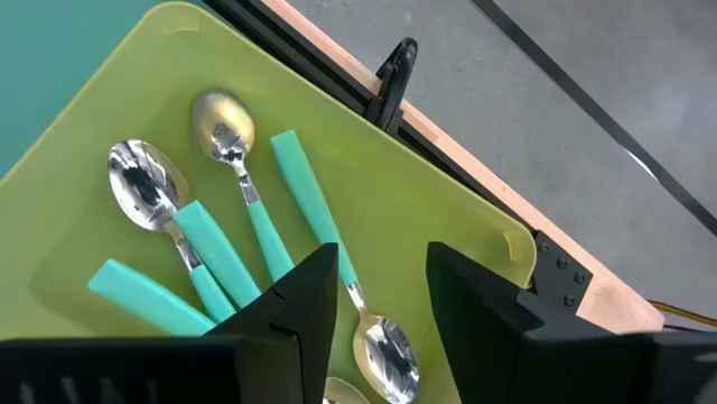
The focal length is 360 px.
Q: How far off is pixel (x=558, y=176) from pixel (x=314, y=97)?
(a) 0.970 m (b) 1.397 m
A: b
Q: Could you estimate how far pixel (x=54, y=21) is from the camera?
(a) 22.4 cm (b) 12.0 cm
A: a
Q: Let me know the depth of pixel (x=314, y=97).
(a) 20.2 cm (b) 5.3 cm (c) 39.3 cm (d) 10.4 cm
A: a
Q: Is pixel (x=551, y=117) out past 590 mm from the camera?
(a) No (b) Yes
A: b
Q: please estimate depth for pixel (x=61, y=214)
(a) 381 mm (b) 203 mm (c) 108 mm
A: b
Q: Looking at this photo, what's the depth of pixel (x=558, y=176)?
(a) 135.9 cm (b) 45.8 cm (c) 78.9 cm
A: a
